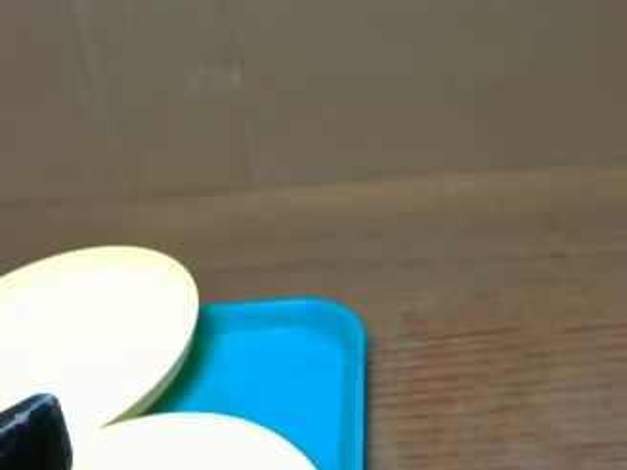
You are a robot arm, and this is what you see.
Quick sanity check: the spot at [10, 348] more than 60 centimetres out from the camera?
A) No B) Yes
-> A
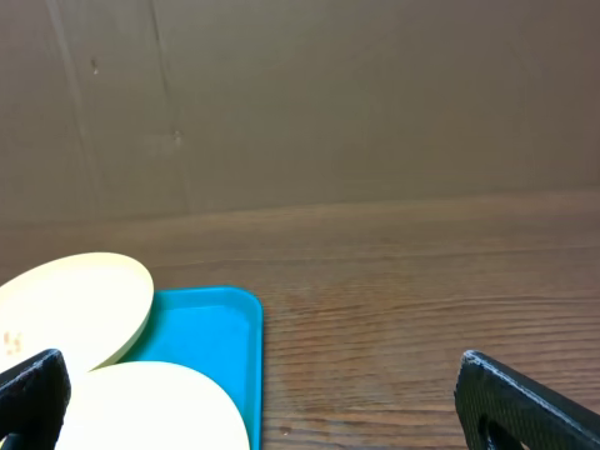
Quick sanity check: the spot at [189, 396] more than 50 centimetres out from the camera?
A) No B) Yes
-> A
